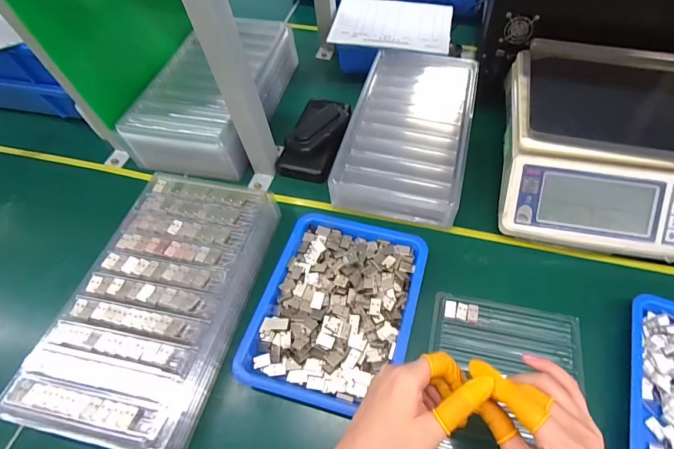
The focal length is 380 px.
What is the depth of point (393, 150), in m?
0.54
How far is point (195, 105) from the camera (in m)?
0.57
